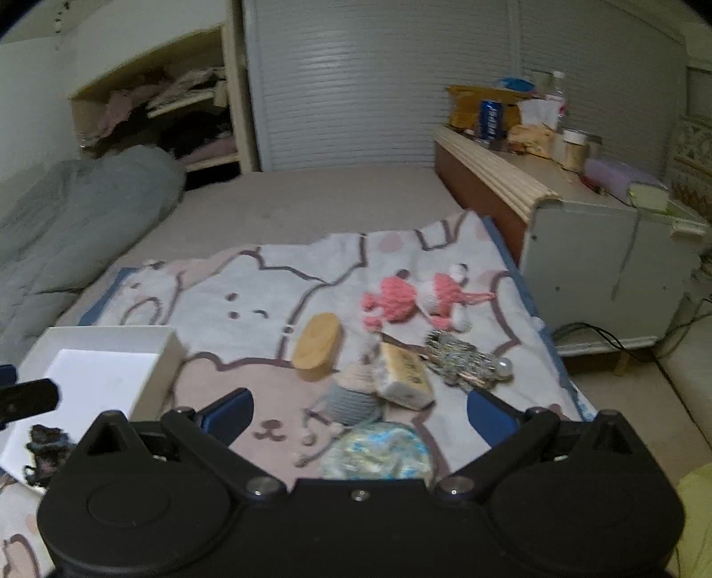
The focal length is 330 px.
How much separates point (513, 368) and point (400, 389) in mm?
127

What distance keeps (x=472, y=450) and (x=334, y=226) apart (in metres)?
0.539

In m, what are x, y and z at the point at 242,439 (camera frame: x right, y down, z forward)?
(-0.121, 0.130, 0.297)

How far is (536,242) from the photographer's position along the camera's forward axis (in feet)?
1.249

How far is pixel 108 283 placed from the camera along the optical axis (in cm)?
60.0

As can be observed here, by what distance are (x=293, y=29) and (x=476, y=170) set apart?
838 millimetres

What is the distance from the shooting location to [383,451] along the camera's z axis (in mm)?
256

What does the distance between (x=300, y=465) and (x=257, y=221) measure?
2.061 ft

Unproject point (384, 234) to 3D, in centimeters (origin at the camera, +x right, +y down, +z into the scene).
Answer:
(3.6, -12.9, 56.8)

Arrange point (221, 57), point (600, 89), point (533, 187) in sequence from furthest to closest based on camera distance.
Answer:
1. point (221, 57)
2. point (600, 89)
3. point (533, 187)

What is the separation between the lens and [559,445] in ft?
0.250

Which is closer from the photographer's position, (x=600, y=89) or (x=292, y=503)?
(x=292, y=503)

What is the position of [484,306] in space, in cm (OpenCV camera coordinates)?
(15.2, -0.3, 39.7)

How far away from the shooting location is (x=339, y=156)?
3.529ft

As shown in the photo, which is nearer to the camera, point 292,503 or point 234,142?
point 292,503

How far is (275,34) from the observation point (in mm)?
798

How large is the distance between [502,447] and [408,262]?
443mm

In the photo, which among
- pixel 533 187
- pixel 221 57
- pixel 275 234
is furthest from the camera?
pixel 221 57

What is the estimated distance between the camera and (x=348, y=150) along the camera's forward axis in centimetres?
106.0

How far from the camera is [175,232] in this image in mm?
782

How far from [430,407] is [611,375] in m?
0.549

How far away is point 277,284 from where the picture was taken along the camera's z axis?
50.5 cm
